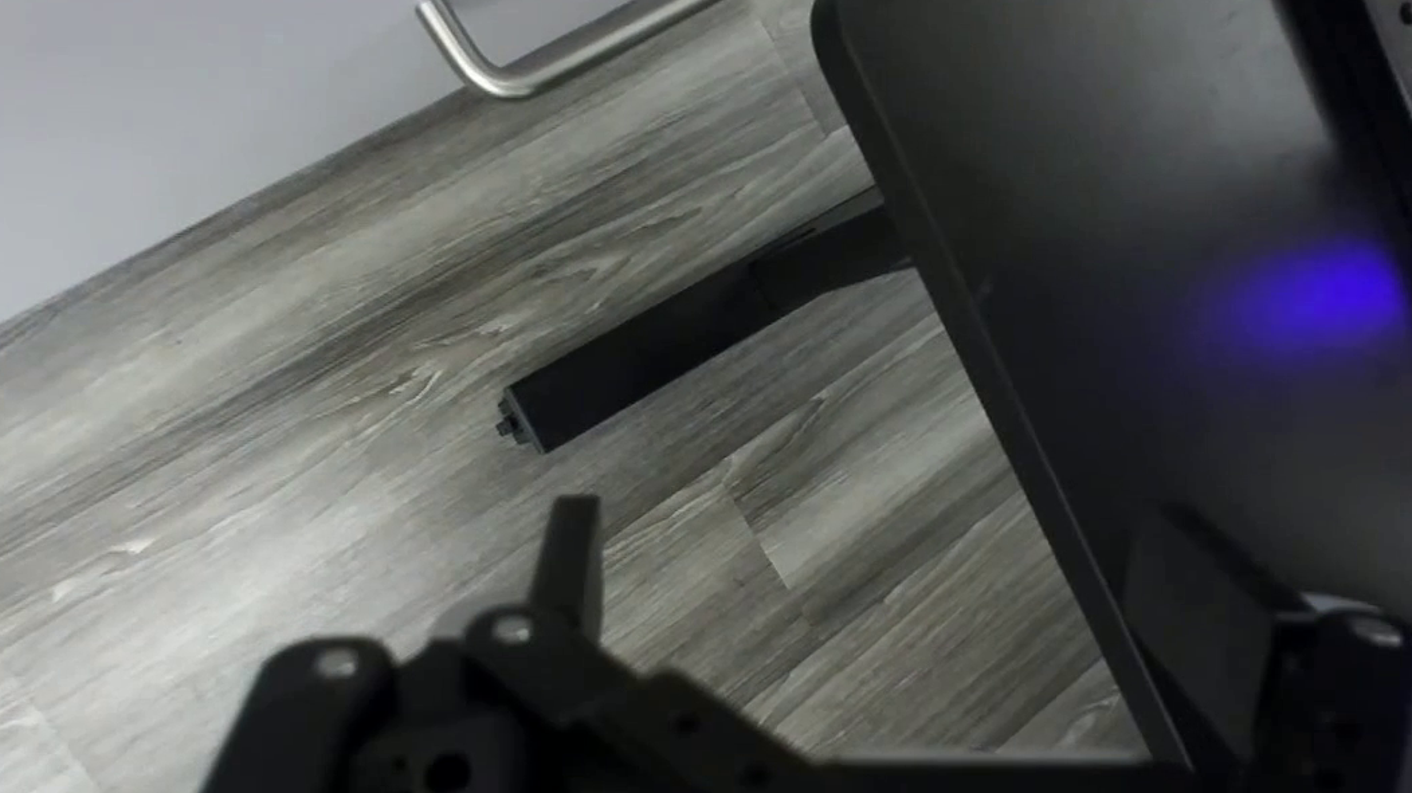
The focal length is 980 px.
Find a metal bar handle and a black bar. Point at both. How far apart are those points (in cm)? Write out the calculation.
Metal bar handle: at (517, 81), depth ≈ 23.1 cm
Black bar: at (600, 392), depth ≈ 90.8 cm
Gap across the image ≈ 6.1 cm
Depth gap = 90.8 − 23.1 = 67.7 cm
Distance = √(gap across the image² + depth gap²) = √(6.1² + 67.7²) = 68.0 cm
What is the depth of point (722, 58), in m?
1.049
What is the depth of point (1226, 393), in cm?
28.0
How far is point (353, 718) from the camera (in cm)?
9.9
